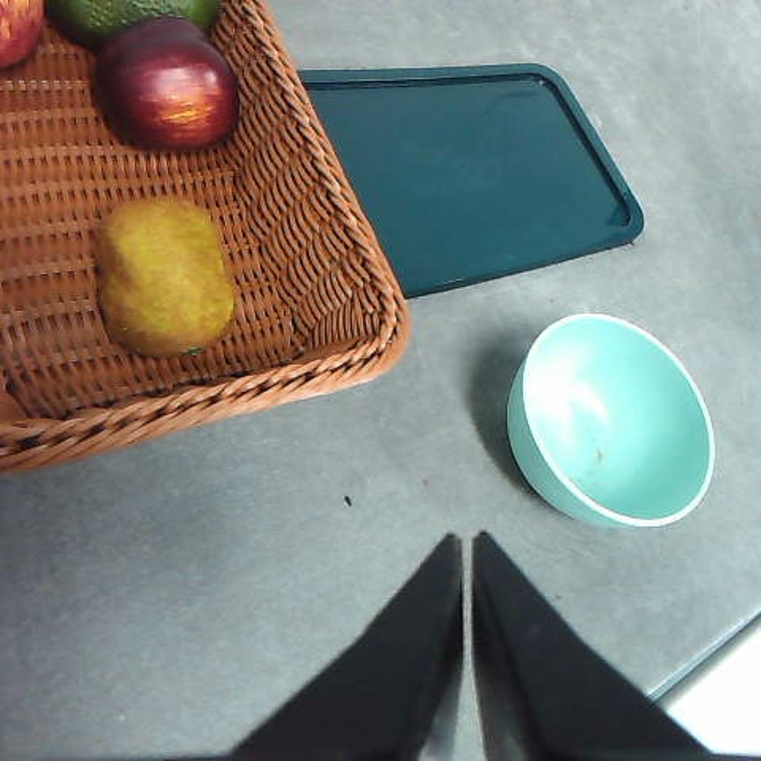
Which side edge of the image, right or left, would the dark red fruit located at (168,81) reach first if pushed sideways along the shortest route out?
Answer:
left
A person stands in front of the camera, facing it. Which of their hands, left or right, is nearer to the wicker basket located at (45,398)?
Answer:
right
